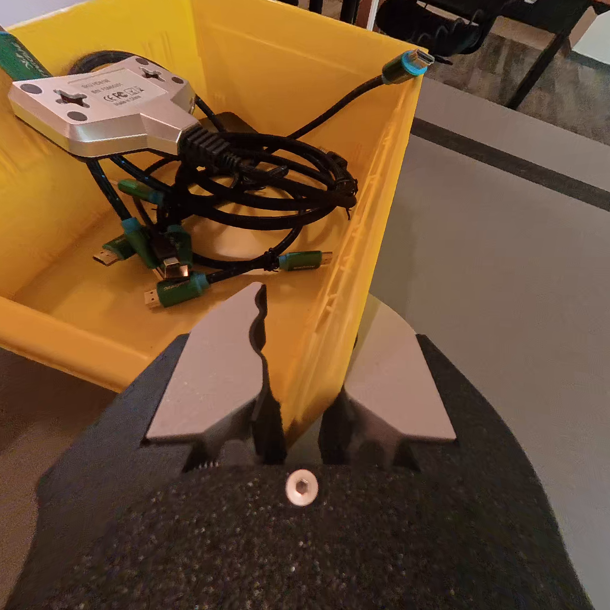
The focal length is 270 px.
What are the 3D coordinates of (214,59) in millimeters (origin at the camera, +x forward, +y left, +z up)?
(245, 82, 226)

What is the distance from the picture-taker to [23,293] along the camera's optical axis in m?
0.175

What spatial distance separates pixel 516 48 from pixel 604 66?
968 mm

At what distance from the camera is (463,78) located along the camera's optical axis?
7.496 feet

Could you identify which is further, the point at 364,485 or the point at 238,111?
the point at 238,111

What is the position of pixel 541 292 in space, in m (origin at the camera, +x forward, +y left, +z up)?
(0.240, -0.214, 0.011)

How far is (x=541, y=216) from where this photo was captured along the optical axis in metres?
0.296

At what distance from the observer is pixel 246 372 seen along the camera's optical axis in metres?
0.079

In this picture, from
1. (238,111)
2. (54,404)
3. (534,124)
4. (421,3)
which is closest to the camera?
(54,404)

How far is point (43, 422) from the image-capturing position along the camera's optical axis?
5.73 inches

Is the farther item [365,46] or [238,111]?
[238,111]

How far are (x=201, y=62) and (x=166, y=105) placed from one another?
15.2 centimetres

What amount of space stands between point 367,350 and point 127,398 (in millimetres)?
69

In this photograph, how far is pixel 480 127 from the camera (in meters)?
0.379

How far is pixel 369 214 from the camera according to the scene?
12.4 cm

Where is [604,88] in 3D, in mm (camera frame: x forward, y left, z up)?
(2622, -2988, 2153)

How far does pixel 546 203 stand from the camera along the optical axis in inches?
12.21

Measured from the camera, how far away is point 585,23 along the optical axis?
2797 mm

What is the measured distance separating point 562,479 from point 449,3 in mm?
1881

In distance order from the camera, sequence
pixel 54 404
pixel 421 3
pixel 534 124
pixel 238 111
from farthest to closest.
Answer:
pixel 421 3, pixel 534 124, pixel 238 111, pixel 54 404

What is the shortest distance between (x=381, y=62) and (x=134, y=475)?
293 mm

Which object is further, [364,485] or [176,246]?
[176,246]

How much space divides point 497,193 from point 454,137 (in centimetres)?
11.2
